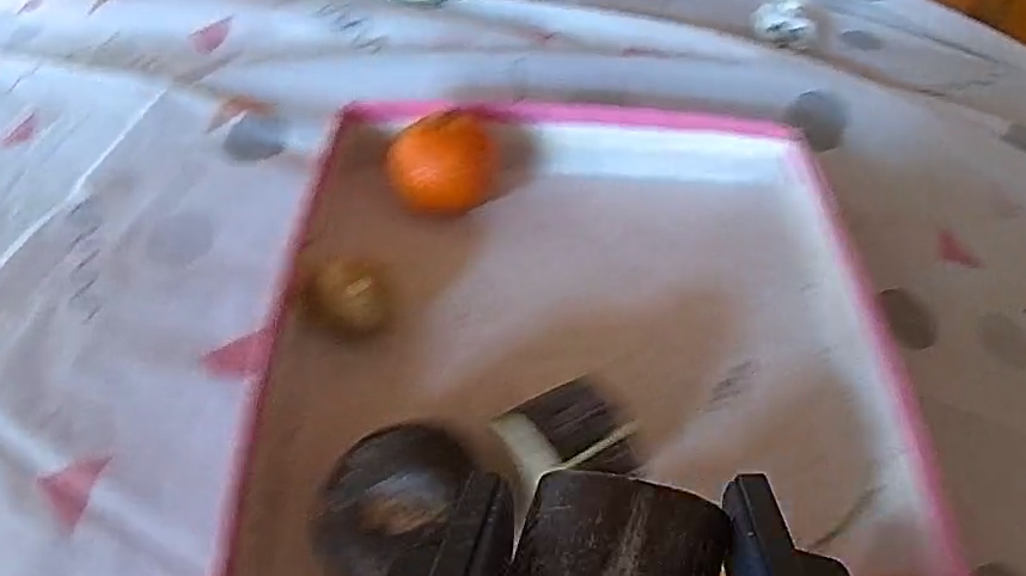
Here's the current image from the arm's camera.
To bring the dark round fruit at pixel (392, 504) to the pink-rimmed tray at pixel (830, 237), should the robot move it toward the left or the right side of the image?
Right.

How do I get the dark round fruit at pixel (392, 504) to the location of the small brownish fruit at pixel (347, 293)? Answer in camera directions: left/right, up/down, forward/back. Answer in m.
0.028 metres to the left, 0.052 metres up, 0.047 metres forward.

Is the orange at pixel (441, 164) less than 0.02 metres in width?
Nope.

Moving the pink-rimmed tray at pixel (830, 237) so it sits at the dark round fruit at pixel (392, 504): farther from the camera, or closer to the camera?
Closer.

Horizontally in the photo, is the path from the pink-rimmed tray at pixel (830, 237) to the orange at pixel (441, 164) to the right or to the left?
Left.

